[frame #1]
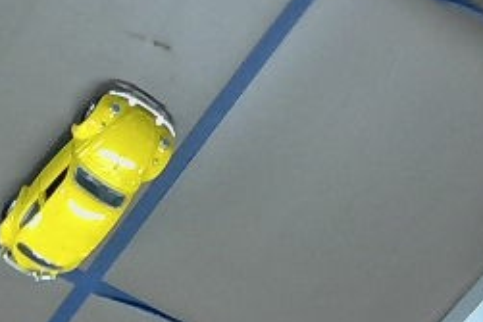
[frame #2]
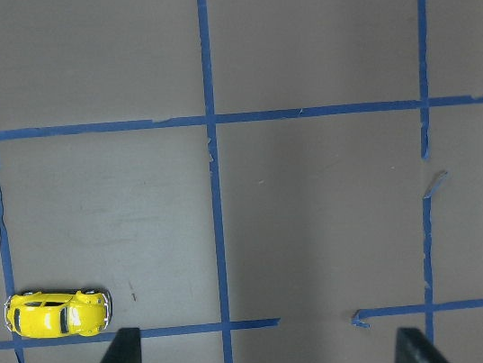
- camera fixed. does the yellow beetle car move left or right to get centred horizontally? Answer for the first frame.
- right
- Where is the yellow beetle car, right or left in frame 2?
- left
